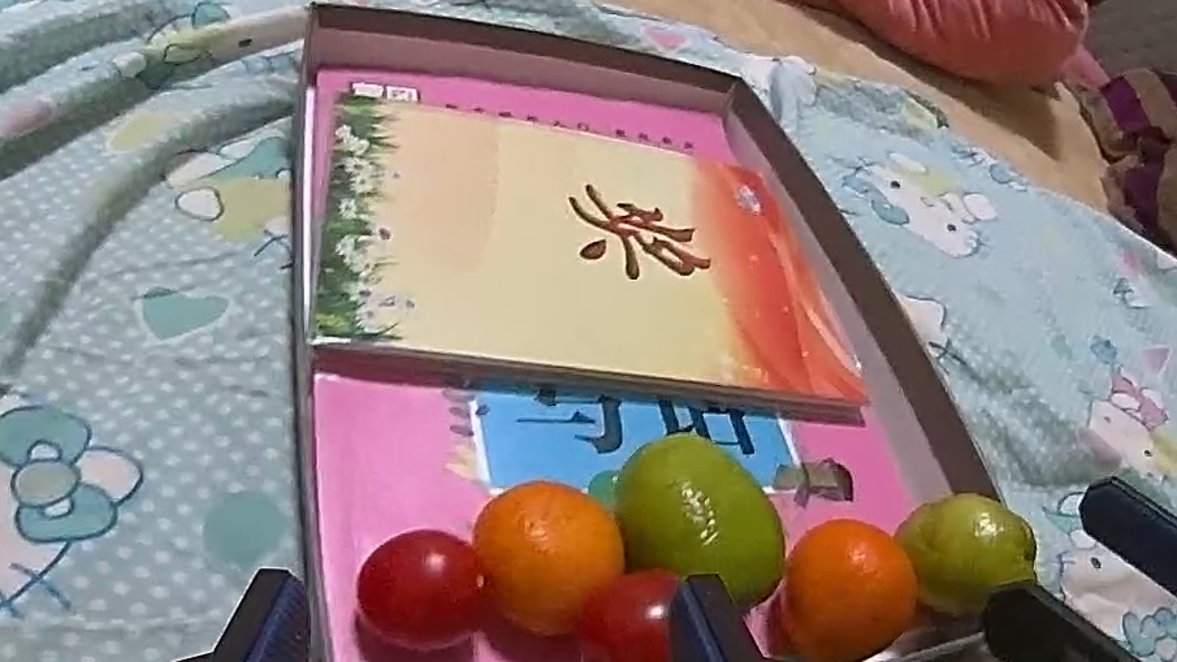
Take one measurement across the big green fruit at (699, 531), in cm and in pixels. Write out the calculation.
Real span ≈ 5.0 cm
Endpoints: (635, 452), (756, 603)
Span in the image = √((756 − 635)² + (603 − 452)²) = 193 px
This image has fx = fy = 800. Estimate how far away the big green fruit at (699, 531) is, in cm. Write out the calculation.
Depth = focal length × real span / span in the image = 800 × 5.0 / 193 = 20.7 cm
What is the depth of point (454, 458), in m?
0.227
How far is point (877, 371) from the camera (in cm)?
29.7
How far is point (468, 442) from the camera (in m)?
0.231
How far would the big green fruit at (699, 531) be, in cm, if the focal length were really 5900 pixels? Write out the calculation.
Depth = focal length × real span / span in the image = 5900 × 5.0 / 193 = 152.8 cm
